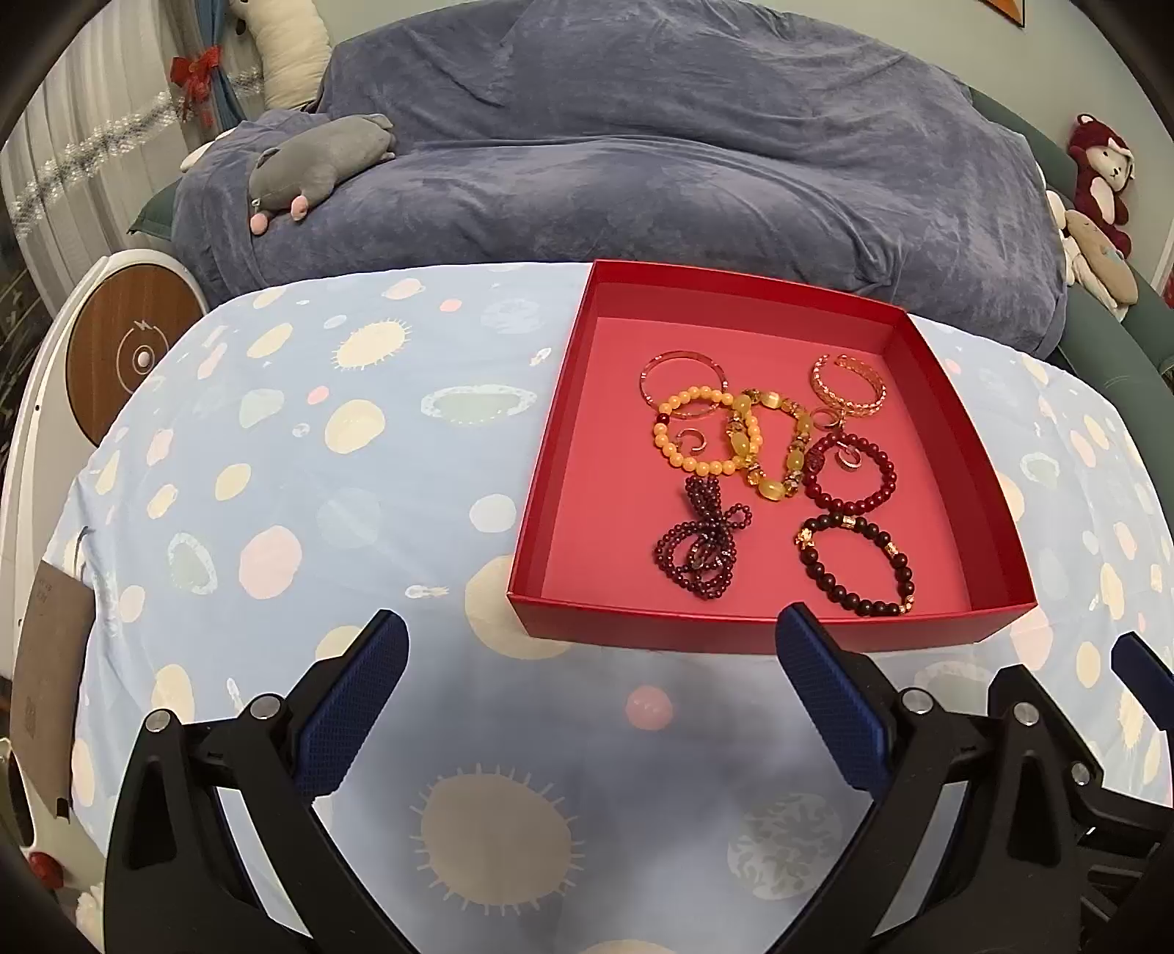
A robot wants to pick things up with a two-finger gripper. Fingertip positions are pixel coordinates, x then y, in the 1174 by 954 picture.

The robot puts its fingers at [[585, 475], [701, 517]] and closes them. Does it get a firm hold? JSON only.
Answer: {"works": false, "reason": "finger_hits_object"}

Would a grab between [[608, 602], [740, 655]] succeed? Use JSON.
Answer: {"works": false, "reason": "misses"}

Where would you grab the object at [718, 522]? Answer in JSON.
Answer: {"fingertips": [[655, 497], [773, 537]]}

